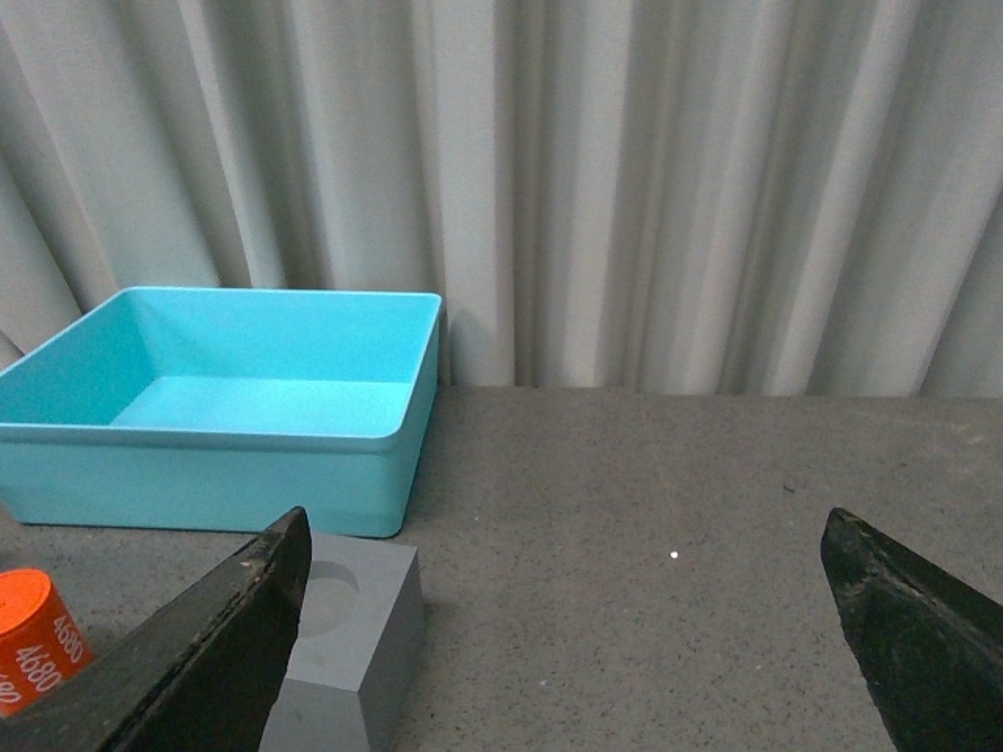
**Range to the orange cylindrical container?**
about 30.9 cm

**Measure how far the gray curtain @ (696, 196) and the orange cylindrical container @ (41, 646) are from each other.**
about 58.2 cm

